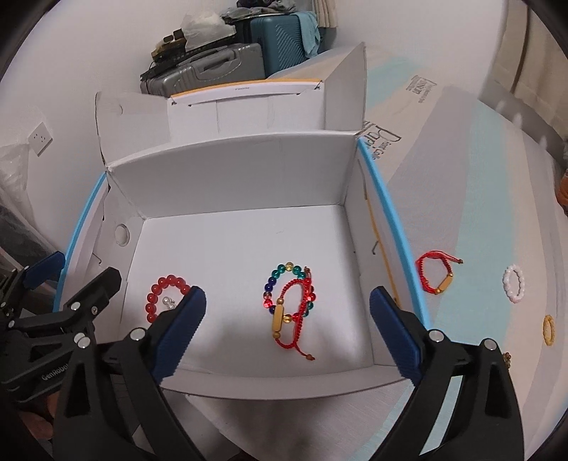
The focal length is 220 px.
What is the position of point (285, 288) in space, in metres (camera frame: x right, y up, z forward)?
(-0.005, -0.064, 0.242)

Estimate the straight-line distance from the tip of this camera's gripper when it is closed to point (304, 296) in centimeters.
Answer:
10.8

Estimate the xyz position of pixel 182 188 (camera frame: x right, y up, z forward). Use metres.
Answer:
(-0.146, 0.059, 0.266)

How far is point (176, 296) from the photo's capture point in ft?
0.796

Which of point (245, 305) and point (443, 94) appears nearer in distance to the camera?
point (245, 305)

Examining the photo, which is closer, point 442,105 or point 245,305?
point 245,305

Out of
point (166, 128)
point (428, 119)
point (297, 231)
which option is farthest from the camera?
point (428, 119)

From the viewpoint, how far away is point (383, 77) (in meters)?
0.629

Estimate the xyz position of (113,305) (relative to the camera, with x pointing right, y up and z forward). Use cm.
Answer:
(-24.1, -10.1, 21.2)

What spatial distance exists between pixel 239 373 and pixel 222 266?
0.436 ft

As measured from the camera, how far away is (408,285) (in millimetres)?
133

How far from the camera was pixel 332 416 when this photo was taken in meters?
0.166

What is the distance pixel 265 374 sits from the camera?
0.638ft

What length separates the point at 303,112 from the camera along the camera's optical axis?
1.321ft

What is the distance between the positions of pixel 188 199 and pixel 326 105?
1.050 feet

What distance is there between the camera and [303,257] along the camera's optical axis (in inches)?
10.54

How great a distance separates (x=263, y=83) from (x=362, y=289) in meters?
0.416

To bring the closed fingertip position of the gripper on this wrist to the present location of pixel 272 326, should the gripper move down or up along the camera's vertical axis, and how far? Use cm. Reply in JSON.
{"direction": "down", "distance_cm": 6.2}

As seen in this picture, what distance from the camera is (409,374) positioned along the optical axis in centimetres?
6.0

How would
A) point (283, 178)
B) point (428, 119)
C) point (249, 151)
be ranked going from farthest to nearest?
point (428, 119)
point (283, 178)
point (249, 151)

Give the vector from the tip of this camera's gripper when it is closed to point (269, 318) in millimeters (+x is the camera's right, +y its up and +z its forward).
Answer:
(-24, -60, 99)

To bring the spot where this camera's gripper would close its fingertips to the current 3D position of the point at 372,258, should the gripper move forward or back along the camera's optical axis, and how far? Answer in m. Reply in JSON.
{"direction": "forward", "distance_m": 0.079}

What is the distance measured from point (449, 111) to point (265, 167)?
0.732 m

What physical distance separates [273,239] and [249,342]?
0.133 metres

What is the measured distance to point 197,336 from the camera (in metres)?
0.217

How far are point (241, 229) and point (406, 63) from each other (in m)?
1.081

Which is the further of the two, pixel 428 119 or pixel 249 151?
pixel 428 119
